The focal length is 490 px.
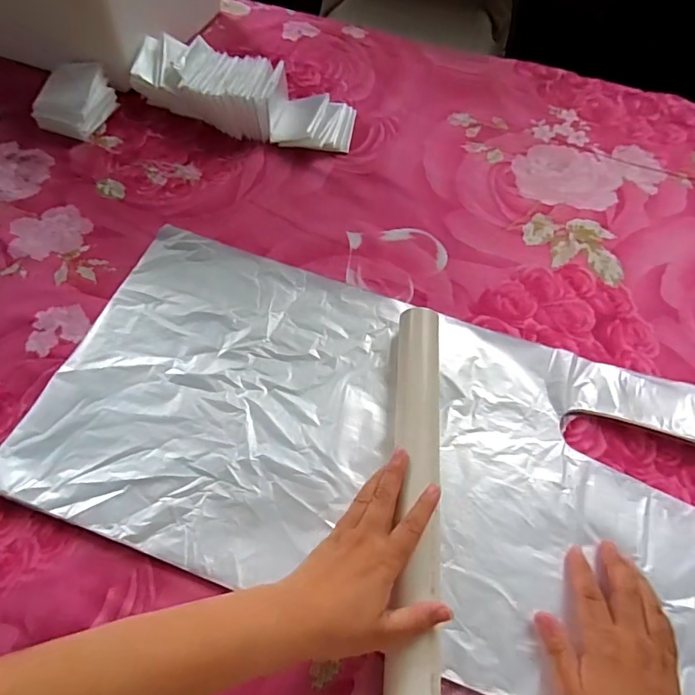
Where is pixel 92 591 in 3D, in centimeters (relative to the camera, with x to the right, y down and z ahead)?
(-19.8, 19.0, 38.1)

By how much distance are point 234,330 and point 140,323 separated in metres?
0.10

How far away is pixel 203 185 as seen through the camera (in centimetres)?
60.2

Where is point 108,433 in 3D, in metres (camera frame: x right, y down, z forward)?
(-0.213, 0.077, 0.437)

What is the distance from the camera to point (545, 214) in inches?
23.96

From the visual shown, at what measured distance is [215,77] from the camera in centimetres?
61.2

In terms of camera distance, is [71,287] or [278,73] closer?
[71,287]

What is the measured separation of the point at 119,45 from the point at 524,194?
21.24 inches

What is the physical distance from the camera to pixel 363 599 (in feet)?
1.09

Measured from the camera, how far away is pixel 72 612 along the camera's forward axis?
14.80 inches

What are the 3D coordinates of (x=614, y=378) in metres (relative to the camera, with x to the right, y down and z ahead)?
(0.264, 0.031, 0.486)

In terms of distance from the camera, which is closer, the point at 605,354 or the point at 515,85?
the point at 605,354

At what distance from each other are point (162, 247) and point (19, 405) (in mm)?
209

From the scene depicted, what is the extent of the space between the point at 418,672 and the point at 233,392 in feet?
0.88

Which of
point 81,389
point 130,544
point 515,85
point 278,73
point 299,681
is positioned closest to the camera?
point 299,681

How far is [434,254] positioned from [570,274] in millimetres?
156

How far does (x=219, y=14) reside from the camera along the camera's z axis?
768 millimetres

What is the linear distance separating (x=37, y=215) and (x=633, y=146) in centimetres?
76.5

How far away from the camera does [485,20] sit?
1211 millimetres

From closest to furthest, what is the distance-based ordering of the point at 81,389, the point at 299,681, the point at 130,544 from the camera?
1. the point at 299,681
2. the point at 130,544
3. the point at 81,389

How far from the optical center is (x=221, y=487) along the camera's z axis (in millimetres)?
421

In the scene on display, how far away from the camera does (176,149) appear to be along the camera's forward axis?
0.63 meters

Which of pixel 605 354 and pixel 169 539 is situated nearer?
pixel 169 539
